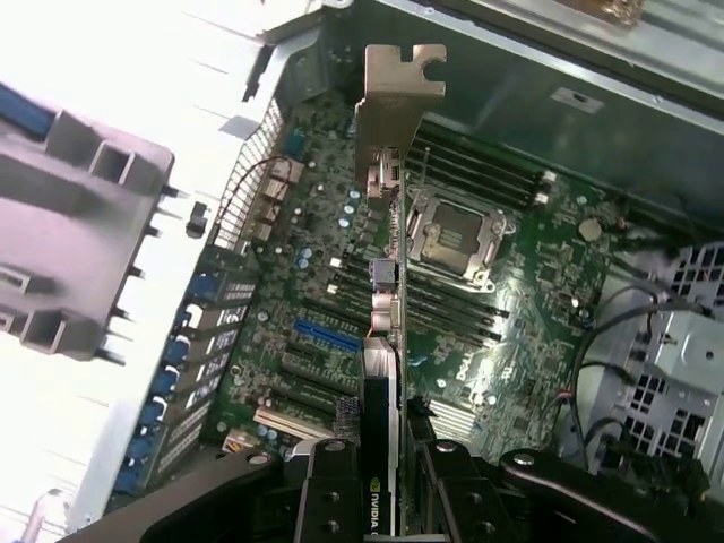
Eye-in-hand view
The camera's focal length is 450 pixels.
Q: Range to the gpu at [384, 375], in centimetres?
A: 13.6 cm.
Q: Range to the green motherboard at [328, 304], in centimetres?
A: 38.9 cm.
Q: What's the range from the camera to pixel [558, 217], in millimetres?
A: 399 mm.
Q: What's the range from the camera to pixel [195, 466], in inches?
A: 13.3 in.
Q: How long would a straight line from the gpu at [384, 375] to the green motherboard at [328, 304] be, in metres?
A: 0.256 m.
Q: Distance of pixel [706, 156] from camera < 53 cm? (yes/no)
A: Yes.
